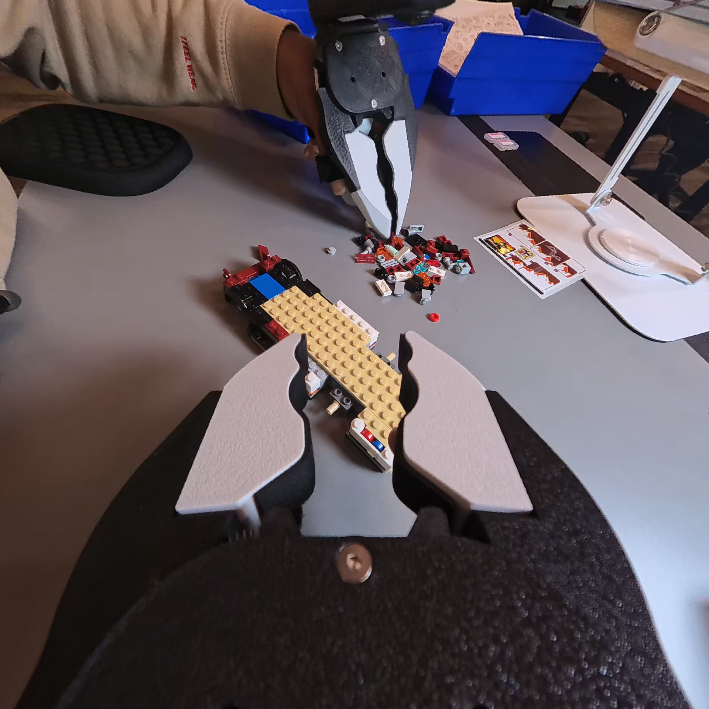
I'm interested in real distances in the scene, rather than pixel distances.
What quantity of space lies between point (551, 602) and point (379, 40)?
13.15 inches

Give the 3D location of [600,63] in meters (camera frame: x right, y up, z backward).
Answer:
(1.086, 1.283, -1.311)

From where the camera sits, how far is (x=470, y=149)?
0.446m

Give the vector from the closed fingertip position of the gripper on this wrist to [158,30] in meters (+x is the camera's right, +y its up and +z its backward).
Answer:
(-0.168, 0.269, -0.110)

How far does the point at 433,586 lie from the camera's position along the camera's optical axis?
4.7 centimetres

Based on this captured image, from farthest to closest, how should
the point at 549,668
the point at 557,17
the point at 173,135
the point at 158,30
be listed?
the point at 557,17, the point at 173,135, the point at 158,30, the point at 549,668

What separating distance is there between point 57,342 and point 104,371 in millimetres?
42

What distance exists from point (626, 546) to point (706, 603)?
0.140 feet

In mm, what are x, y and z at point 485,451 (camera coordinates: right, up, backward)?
(32, -24, -73)

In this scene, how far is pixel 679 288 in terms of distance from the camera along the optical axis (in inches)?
12.27

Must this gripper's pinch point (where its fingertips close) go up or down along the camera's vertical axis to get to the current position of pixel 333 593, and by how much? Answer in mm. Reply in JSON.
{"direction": "down", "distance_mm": 45}

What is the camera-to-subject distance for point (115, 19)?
0.814 ft

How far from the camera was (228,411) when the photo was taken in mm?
85

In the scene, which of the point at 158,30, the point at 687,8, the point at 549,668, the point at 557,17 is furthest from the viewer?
the point at 557,17

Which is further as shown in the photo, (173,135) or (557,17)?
(557,17)

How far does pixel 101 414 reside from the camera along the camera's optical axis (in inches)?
6.94

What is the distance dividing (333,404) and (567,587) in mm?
145

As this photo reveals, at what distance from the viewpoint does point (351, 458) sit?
18.1cm

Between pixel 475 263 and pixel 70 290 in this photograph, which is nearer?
pixel 70 290

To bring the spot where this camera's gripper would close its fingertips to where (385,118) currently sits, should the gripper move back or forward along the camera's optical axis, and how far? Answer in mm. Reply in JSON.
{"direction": "forward", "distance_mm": 109}

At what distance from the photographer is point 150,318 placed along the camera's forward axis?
0.217m

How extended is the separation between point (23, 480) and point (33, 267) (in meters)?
0.169

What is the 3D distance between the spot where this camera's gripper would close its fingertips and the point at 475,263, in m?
0.213

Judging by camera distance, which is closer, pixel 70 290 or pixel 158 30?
pixel 70 290

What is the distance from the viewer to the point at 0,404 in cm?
17.2

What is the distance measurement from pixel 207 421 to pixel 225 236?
243mm

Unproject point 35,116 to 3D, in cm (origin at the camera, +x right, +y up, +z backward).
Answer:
(-32.9, 24.5, -30.6)
